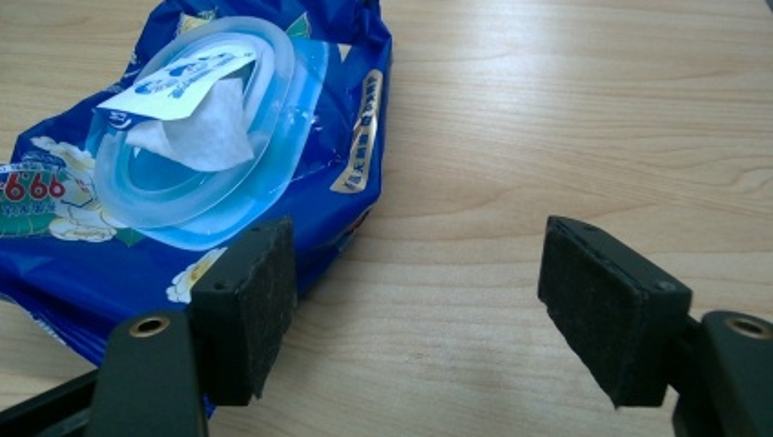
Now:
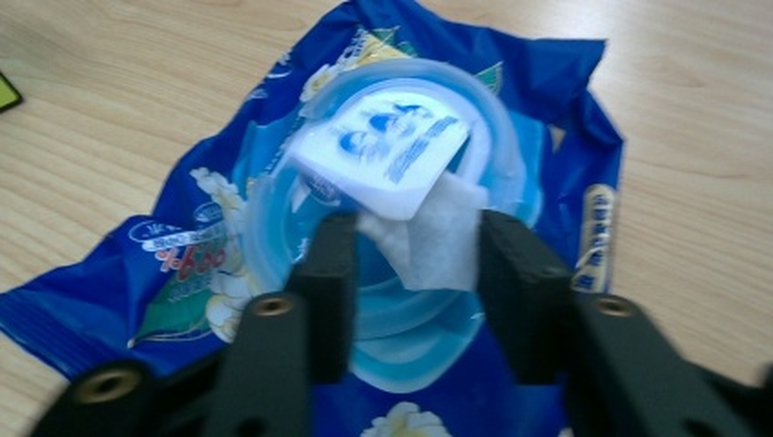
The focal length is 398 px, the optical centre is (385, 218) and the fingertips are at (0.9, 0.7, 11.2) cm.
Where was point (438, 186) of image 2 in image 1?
[210, 92]
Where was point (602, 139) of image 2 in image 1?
[376, 40]
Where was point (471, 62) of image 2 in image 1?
[280, 18]
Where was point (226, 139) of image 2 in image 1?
[72, 119]
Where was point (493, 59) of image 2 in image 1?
[298, 11]
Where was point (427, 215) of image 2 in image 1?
[201, 113]
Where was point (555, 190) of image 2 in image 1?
[342, 85]
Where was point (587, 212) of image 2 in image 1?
[364, 91]
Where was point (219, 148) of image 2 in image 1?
[65, 125]
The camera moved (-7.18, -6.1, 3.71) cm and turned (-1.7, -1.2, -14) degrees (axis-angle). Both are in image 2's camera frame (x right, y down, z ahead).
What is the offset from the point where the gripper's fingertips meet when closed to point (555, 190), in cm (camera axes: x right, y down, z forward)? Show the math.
Same point in image 1: (342, 85)
Lens distortion: small
With the camera's turn undone = (342, 85) rotated by (1.7, 1.2, 14) degrees = (385, 66)
Shift in x = 385 - 555 = -170 px
Pixels from centre = 385 - 385 = 0 px
Depth = (focal length · move right - pixels from centre · move ahead) / shift = (398 · (-7.18) - 0 · 3.71) / (-170) = (-2857.64 - 0) / (-170) = -2857.64 / (-170) = 16.8 cm
Right of the camera = (x - centre x) · depth / focal length = (555 - 385) · 16.8 / 398 = 7.2 cm
Down from the camera = (y - centre y) · depth / focal length = (190 - 218) · 16.8 / 398 = -1.2 cm
Offset = (right, down, depth) - fingertips = (7.2, -1.2, 16.8) - (0.9, 0.7, 11.2) = (6.3, -1.9, 5.6) cm
Would the fingertips close on that exact spot? no
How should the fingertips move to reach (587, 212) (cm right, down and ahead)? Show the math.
Same point in image 1: (364, 91)
Lens distortion: small
With the camera's turn undone = (364, 91) rotated by (1.7, 1.2, 14) degrees = (405, 78)
Shift in x = 405 - 587 = -182 px
Pixels from centre = 405 - 385 = 20 px
Depth = (focal length · move right - pixels from centre · move ahead) / shift = (398 · (-7.18) - 20 · 3.71) / (-182) = (-2857.64 - 74.2) / (-182) = -2931.84 / (-182) = 16.1 cm
Right of the camera = (x - centre x) · depth / focal length = (587 - 385) · 16.1 / 398 = 8.2 cm
Down from the camera = (y - centre y) · depth / focal length = (212 - 218) · 16.1 / 398 = -0.2 cm
Offset = (right, down, depth) - fingertips = (8.2, -0.2, 16.1) - (0.9, 0.7, 11.2) = (7.3, -0.9, 4.9) cm
Would the fingertips close on that exact spot? no
